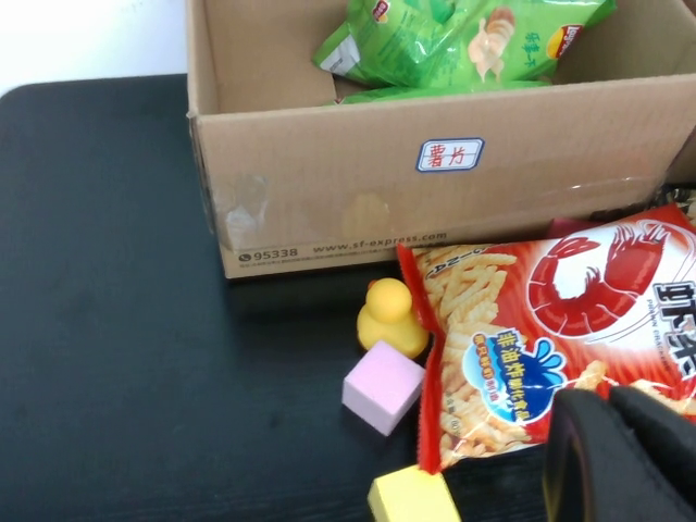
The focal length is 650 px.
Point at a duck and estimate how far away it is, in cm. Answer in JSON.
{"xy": [389, 315], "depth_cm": 42.7}
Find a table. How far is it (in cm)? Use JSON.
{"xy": [109, 326], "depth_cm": 45.1}
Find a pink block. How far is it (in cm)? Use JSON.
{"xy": [383, 386], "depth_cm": 39.4}
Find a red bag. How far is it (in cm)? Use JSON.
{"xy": [555, 326], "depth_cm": 36.7}
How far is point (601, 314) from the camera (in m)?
0.366
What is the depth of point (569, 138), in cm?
39.9
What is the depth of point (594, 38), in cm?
52.1
